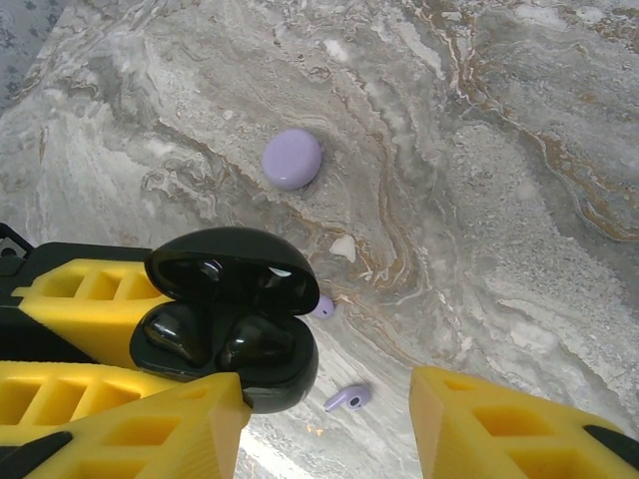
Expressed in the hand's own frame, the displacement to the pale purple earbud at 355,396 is 0.9 inches to the right, 4.9 inches down and 4.4 inches forward.
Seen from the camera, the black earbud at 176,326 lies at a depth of 3.8 inches.
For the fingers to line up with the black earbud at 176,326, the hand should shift 1.5 inches to the left.
